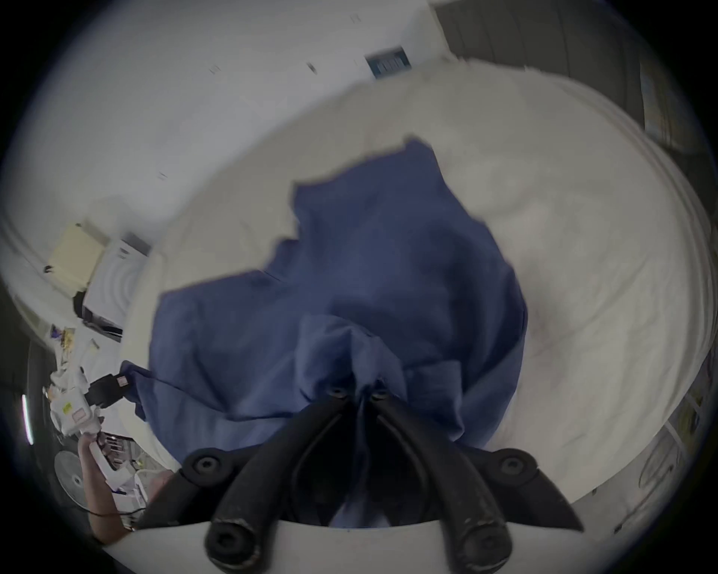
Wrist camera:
1. Can you estimate how far the spot at pixel 483,369 is from the spot at pixel 478,264 in inches? Round it. Answer in JSON.
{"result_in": 3}
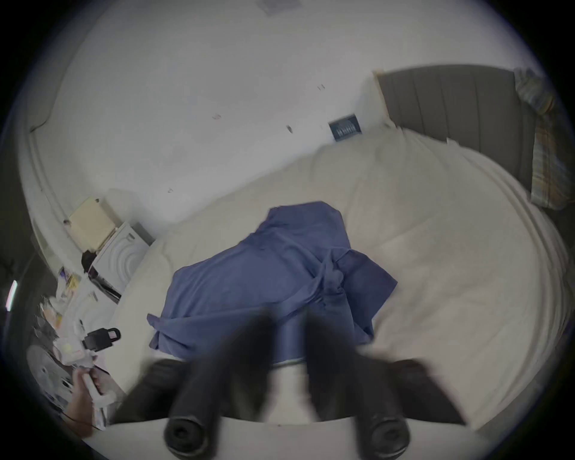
2. Can you estimate how far the spot at pixel 426,311 is from the spot at pixel 145,178 in inches? Round it. Answer in JSON.
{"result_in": 66}
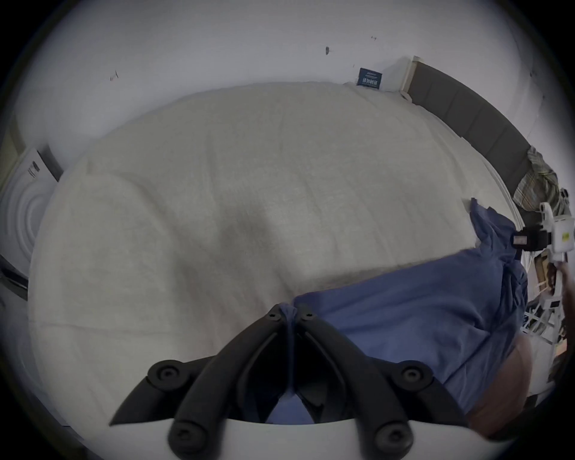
3. Can you estimate how far the spot at pixel 309,97 is from the spot at pixel 173,112 in inches? Round it. Answer in JSON.
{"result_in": 17}
